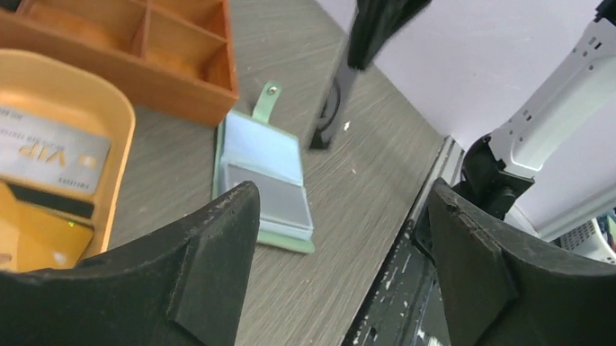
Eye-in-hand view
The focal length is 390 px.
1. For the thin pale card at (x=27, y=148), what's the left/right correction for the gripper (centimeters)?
left: 21.4cm
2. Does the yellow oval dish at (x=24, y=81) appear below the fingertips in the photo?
no
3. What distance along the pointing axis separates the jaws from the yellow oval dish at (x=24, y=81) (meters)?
approximately 0.127m
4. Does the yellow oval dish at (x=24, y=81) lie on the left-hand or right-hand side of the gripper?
left
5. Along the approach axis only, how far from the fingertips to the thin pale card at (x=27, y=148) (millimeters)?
approximately 81mm
